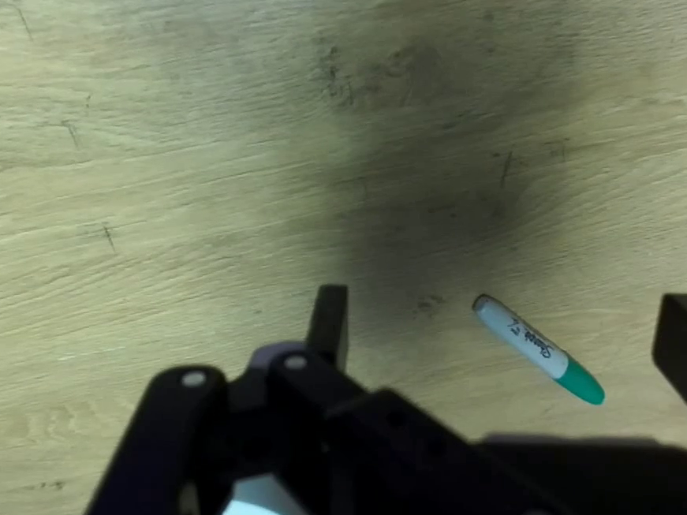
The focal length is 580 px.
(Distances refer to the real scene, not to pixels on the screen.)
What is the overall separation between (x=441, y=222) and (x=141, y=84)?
18.6 cm

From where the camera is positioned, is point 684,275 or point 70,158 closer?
point 70,158

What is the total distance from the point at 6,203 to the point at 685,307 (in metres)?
0.34

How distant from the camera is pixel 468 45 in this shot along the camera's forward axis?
30.8 centimetres

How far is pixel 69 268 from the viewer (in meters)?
0.36

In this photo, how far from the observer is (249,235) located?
0.35 metres

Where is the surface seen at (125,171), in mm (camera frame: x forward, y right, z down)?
(328, -120, -47)

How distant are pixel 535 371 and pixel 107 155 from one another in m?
0.32

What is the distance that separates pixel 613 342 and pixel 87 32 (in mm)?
393

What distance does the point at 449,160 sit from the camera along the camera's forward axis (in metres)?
0.34

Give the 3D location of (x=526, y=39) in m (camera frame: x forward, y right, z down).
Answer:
(0.308, 0.099, -0.118)

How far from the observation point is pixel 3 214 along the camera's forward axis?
0.34 metres

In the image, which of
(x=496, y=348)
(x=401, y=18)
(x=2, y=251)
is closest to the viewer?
(x=401, y=18)

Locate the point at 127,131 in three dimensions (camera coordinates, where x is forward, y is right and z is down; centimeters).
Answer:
(31.8, -11.5, -6.7)

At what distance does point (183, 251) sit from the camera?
1.165 ft

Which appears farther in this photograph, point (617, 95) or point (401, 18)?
point (617, 95)

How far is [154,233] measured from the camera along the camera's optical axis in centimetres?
34.8

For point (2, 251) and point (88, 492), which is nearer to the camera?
point (2, 251)

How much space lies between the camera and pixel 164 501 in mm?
82

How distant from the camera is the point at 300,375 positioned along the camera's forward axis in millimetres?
113

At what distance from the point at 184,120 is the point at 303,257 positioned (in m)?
0.11

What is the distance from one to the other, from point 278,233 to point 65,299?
0.14 m

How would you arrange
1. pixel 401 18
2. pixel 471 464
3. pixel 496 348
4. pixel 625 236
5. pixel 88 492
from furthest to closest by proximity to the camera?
pixel 88 492, pixel 496 348, pixel 625 236, pixel 401 18, pixel 471 464
